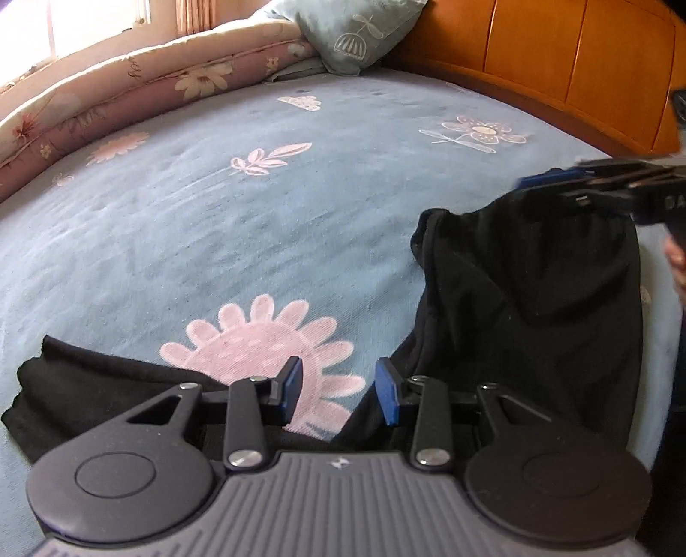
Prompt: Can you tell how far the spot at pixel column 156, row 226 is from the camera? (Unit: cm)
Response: Approximately 30.0 cm

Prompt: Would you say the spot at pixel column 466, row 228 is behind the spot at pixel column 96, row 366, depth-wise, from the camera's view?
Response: Yes

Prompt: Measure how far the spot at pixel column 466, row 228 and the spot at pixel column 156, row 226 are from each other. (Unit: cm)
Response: Approximately 30.9 cm

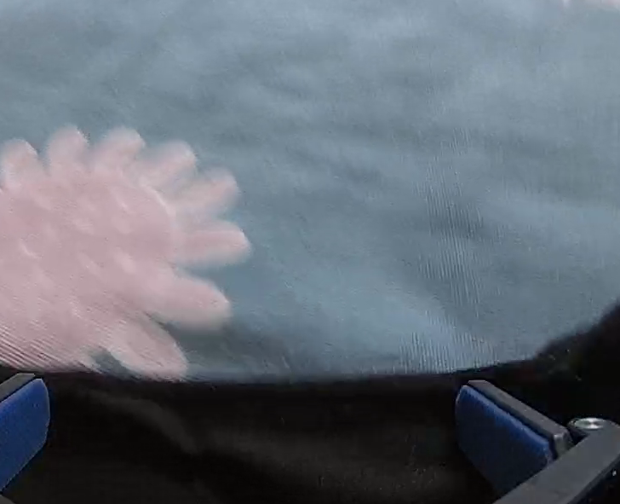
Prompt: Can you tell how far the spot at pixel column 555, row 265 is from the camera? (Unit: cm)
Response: Approximately 18.4 cm

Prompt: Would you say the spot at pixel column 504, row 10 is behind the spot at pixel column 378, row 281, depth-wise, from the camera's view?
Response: Yes

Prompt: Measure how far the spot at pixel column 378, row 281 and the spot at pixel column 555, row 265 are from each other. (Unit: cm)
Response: Approximately 5.5 cm

